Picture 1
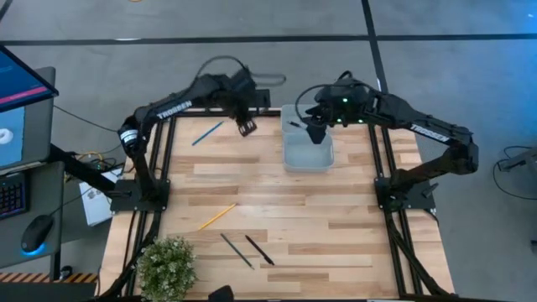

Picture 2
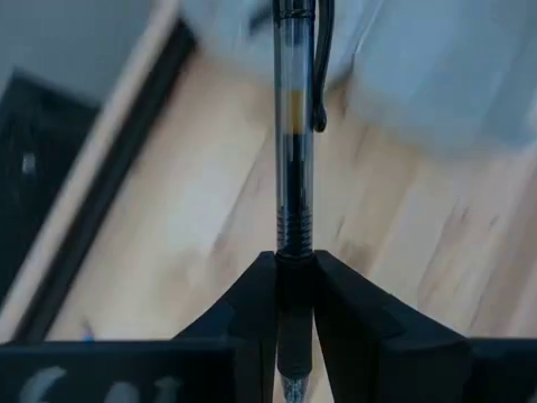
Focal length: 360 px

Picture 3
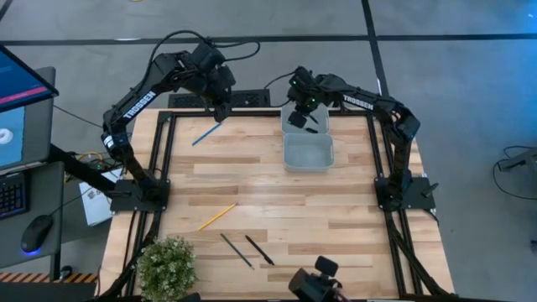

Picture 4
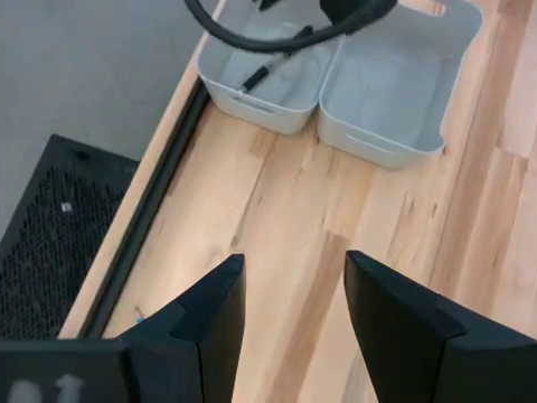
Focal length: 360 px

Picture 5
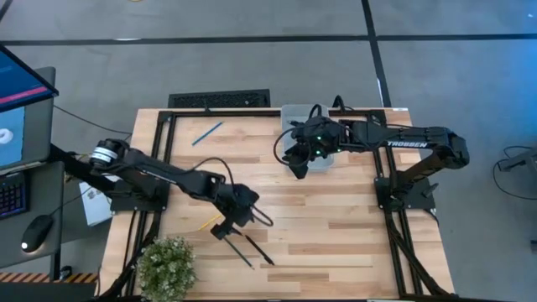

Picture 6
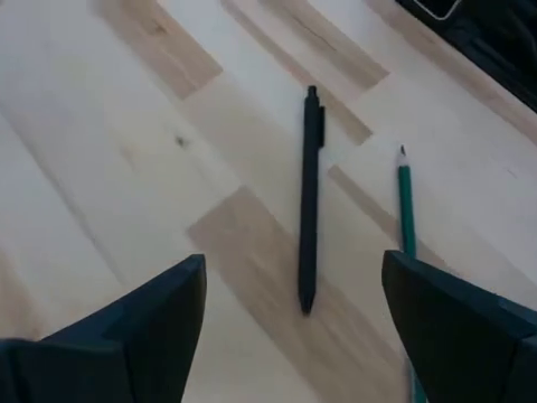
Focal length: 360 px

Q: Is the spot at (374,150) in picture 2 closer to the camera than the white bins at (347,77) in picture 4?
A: Yes
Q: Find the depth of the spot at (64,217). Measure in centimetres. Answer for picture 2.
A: About 29.7 centimetres
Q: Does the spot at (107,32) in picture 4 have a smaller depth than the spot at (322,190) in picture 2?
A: No
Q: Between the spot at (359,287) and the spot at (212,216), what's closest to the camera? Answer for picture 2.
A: The spot at (359,287)
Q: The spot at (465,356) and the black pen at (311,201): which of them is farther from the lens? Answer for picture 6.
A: The black pen at (311,201)
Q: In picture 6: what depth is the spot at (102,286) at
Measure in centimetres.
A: About 19.8 centimetres
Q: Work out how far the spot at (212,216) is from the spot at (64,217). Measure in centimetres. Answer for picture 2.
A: About 12.3 centimetres
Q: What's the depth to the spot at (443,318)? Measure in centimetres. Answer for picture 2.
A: About 31.2 centimetres
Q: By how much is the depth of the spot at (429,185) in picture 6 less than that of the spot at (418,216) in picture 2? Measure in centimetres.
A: 9.3 centimetres
